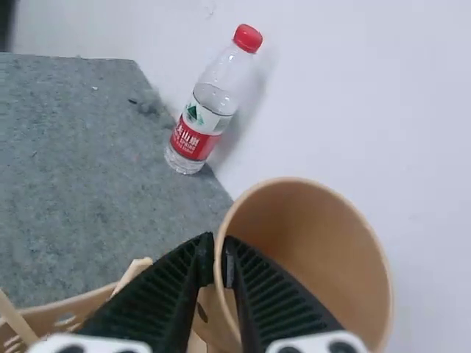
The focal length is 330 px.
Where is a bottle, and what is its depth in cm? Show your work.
Position in the image: (211, 107)
Edge pixels: (194, 87), (236, 111)
Apparent size = √((236 − 194)² + (111 − 87)²) = 48 px
True size ≈ 5.5 cm
Distance from the camera = focal length × true size / apparent size = 330 × 5.5 / 48 = 37.8 cm
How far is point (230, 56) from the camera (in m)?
0.357
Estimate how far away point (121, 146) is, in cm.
42.7
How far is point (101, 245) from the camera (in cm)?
33.6
